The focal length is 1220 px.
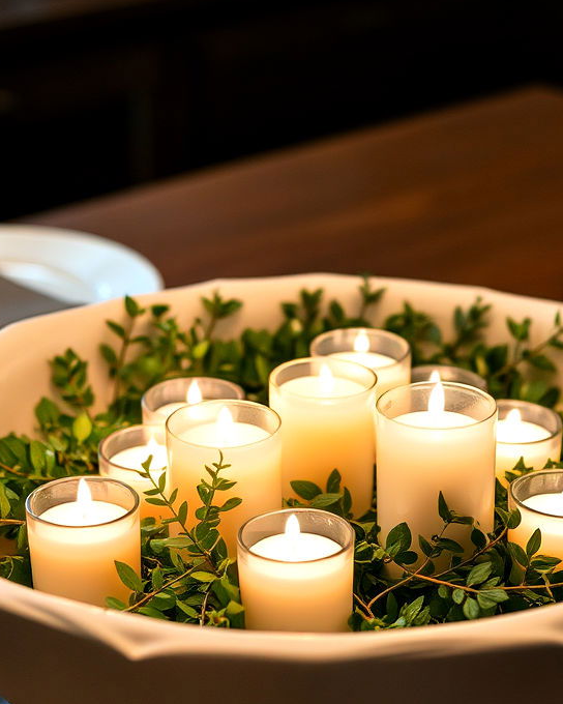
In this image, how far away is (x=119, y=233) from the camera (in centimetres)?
131

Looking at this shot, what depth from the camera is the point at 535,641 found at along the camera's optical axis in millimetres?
491

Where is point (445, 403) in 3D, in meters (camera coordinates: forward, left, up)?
(0.69, -0.09, -0.03)

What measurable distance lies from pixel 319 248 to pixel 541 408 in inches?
21.9

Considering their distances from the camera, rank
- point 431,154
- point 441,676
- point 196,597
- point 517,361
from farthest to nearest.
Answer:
point 431,154, point 517,361, point 196,597, point 441,676

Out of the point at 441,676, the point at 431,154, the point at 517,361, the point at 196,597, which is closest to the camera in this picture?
the point at 441,676

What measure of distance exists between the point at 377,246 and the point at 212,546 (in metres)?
0.72

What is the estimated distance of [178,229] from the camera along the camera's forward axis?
132 cm

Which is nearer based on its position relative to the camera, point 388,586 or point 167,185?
point 388,586

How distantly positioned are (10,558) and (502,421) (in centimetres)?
31

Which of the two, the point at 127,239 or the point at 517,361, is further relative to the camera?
the point at 127,239

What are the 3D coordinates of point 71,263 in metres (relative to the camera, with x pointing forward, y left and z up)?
(1.22, 0.21, 0.09)

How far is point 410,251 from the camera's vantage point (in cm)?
127

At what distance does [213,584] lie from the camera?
0.60 metres

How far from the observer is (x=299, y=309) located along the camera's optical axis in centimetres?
87

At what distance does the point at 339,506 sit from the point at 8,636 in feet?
0.74

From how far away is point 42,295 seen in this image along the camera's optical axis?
93 centimetres

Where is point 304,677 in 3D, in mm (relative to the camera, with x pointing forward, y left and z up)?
(483, -9, -130)

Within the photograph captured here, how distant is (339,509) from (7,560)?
18 cm

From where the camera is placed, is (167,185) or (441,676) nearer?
(441,676)

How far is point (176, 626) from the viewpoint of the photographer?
1.61 feet

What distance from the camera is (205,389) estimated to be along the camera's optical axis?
763 millimetres

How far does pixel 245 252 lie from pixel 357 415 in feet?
1.93
